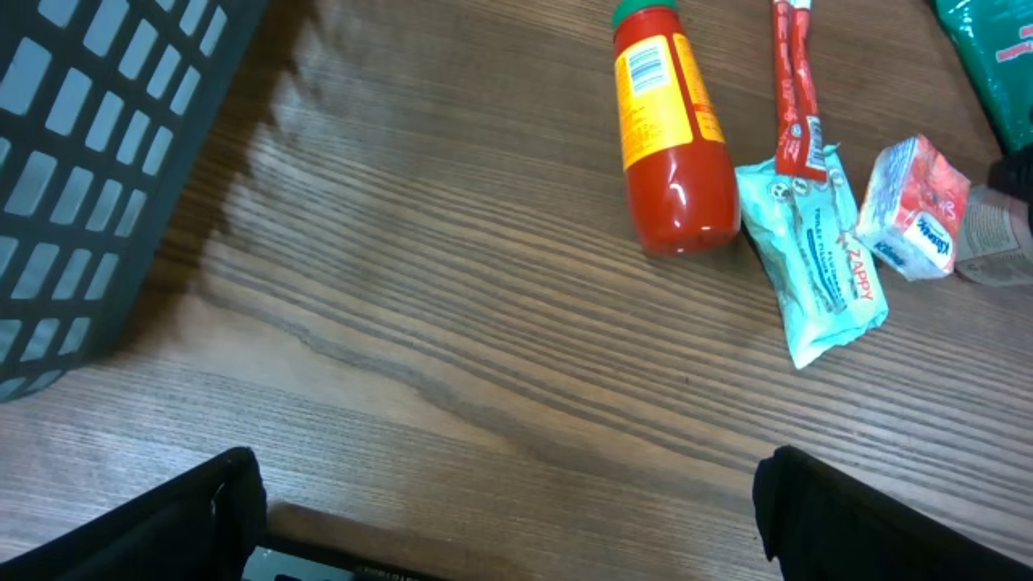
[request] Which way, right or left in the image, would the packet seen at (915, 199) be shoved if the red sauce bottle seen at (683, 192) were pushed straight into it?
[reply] right
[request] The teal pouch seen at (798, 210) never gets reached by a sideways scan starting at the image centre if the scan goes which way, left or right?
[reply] left
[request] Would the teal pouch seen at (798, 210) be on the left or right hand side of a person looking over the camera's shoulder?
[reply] right
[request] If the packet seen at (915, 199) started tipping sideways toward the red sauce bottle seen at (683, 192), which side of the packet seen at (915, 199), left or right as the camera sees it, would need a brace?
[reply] left
